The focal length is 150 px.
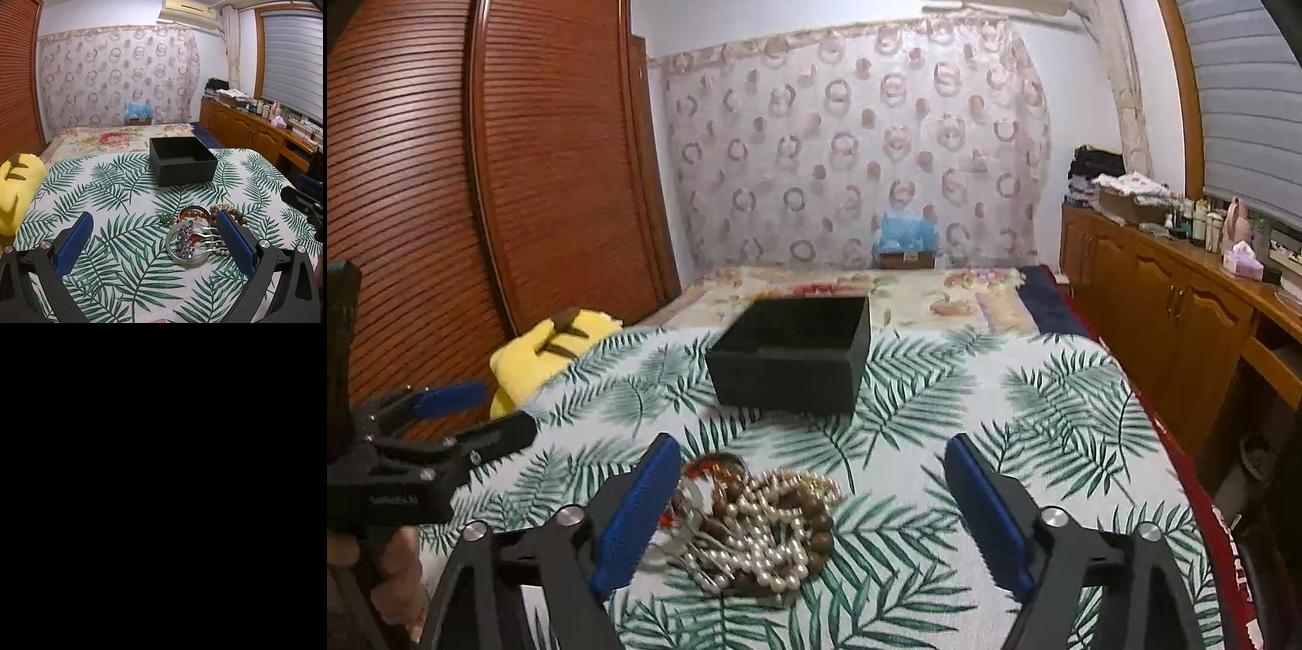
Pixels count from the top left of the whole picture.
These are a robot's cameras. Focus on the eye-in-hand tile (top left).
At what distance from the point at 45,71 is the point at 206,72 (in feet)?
7.733

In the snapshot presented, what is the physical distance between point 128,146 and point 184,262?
99.3cm

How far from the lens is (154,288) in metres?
0.143

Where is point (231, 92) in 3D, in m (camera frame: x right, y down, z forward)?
(0.901, -0.894, 1.665)

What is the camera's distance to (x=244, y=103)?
1.575m

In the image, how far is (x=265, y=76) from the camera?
141.0 cm

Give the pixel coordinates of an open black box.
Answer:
(181, 160)

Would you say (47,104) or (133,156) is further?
(47,104)

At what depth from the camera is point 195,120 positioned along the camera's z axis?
2395mm

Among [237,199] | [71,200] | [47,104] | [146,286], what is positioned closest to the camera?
[146,286]

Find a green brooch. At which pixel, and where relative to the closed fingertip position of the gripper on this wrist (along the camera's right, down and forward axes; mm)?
[165, 219], offset (13, 53, 109)

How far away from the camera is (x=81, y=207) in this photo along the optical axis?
24.8 cm

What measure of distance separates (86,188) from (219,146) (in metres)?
1.100

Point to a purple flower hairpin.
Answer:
(186,237)

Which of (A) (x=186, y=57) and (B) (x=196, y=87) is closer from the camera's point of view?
(A) (x=186, y=57)

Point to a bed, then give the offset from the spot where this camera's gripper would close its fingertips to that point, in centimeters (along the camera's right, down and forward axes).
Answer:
(116, 137), offset (-37.9, -25.1, 111.7)

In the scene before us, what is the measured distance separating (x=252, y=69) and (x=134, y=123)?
5.956 ft

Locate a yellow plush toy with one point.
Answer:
[10, 191]

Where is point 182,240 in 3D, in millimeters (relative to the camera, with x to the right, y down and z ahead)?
(30, 110, 194)

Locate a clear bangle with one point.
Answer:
(174,251)

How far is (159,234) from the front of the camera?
216mm

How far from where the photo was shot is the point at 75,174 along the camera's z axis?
33.0 cm

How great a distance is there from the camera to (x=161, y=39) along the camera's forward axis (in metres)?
1.628
